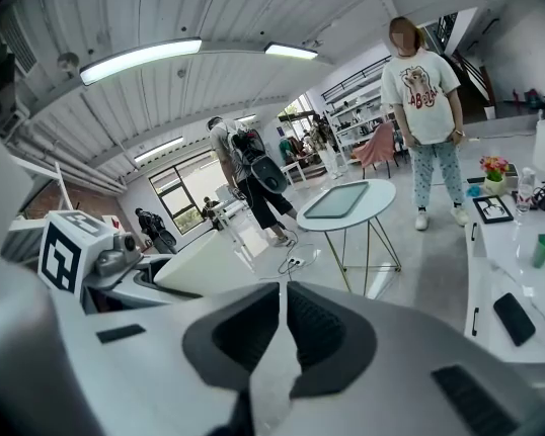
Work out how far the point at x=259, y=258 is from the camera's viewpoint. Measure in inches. 77.0 in
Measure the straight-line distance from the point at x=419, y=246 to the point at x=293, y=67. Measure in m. 3.977 m
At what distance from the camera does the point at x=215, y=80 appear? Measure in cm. 205.6 cm
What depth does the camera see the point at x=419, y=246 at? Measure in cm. 84.5 cm
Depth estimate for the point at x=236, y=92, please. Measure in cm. 276.1 cm
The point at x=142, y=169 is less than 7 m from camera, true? Yep
